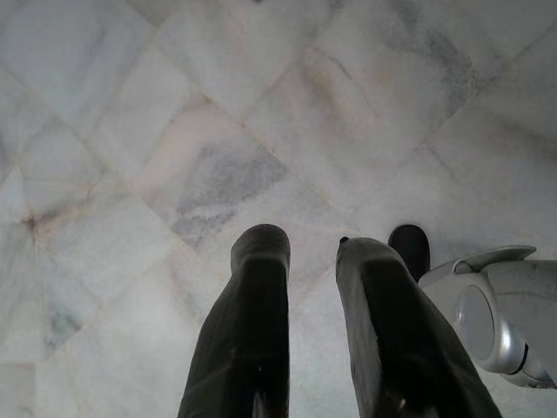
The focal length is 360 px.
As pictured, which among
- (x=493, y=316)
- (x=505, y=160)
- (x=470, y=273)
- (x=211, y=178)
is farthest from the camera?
(x=211, y=178)

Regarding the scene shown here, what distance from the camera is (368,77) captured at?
0.629 metres

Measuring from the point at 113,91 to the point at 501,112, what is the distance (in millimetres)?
736

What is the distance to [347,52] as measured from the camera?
0.637 meters

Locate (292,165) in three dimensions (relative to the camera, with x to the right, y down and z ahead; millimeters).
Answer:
(20, -77, 653)

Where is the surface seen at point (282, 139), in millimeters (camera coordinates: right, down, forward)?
(1, -126, 658)

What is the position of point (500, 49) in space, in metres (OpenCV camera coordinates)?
(0.366, -0.265, 0.591)

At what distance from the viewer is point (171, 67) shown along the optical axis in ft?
2.312

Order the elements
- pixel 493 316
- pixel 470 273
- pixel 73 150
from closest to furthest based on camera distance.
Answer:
pixel 493 316 → pixel 470 273 → pixel 73 150

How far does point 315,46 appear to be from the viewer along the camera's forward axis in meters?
0.648

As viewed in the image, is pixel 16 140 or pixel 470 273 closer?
pixel 470 273

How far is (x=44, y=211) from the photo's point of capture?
76.4cm

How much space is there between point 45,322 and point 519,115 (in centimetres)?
99.8

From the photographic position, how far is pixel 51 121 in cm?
77.4

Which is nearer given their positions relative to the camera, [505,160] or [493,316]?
[493,316]

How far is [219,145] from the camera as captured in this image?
2.236 ft

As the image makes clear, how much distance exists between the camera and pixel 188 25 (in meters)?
0.700

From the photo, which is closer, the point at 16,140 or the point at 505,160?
the point at 505,160

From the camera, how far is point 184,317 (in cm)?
69.2

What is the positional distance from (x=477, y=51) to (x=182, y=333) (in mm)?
737

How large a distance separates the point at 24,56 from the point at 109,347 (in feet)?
2.251

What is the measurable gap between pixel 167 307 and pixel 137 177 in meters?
0.268

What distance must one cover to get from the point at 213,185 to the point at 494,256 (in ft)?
1.626
